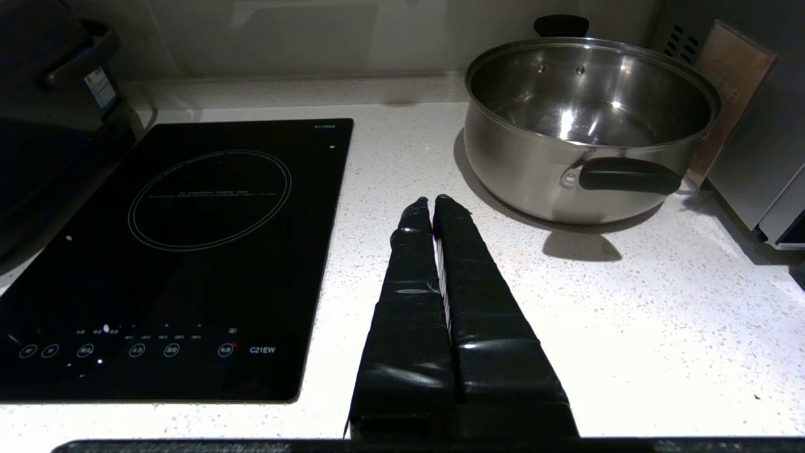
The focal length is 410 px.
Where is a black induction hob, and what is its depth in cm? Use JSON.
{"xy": [158, 309], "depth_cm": 33.8}
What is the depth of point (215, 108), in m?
0.571
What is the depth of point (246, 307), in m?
0.334
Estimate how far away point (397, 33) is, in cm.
56.5
